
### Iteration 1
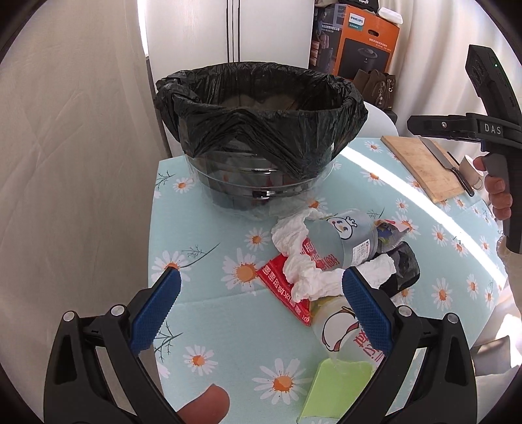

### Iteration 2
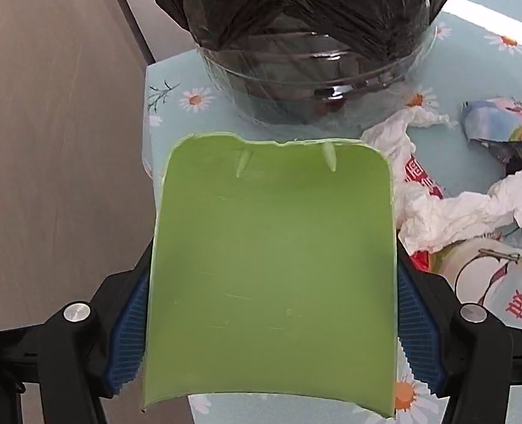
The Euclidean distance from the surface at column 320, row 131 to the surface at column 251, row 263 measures 10.2 inches.
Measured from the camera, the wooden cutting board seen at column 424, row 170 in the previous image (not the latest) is 15.7 inches away.
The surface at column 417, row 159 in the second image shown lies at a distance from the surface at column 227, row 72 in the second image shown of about 7.3 inches.
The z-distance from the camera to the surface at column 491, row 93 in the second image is 12.9 inches.
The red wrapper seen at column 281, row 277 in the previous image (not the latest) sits 9.0 inches from the camera.
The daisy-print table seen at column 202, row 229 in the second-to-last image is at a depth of 11.8 inches.
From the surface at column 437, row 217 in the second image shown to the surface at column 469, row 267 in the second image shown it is 1.7 inches.
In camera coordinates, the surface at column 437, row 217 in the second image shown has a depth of 9.2 inches.
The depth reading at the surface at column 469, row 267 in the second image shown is 8.1 inches.
